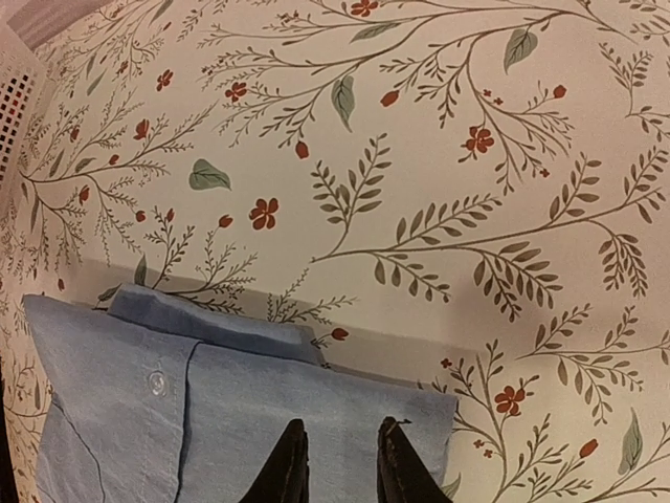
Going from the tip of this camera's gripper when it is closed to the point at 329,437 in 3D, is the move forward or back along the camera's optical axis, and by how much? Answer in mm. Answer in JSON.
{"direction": "forward", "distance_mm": 36}

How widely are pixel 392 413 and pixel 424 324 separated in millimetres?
39

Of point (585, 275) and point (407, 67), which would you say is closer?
point (585, 275)

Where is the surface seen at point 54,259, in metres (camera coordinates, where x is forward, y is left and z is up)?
(0.233, 0.234, -0.008)

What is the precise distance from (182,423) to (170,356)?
1.23 inches

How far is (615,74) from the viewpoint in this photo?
0.127m

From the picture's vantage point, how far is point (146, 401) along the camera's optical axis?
0.146 m

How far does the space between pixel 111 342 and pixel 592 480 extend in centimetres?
24.2

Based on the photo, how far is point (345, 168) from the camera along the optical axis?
0.163 meters

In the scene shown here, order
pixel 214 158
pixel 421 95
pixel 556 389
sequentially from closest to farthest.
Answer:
pixel 556 389 → pixel 421 95 → pixel 214 158

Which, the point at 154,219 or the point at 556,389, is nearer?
the point at 556,389

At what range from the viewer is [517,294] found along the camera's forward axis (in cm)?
13.3

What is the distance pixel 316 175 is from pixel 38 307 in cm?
20.5

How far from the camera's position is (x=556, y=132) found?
0.444 ft

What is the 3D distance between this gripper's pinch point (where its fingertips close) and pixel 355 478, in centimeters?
5.5

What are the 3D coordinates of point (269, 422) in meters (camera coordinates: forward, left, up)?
(0.132, 0.027, -0.070)

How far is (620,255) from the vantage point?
0.395ft

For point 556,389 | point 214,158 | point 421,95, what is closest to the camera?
point 556,389

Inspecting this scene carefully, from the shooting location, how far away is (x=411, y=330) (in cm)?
14.5

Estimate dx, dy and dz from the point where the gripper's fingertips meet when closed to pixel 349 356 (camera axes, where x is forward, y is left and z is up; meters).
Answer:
(0.058, -0.004, 0.006)

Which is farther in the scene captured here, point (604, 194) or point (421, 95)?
point (421, 95)

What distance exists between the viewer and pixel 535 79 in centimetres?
14.1

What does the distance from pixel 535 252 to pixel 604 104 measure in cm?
8.5

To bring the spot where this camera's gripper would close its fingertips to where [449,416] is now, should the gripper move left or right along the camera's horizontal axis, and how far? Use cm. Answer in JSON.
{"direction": "right", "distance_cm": 4.5}

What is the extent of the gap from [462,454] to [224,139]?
199 mm

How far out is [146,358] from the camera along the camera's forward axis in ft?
0.481

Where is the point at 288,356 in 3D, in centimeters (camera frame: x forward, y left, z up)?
(15.4, 2.2, -4.8)
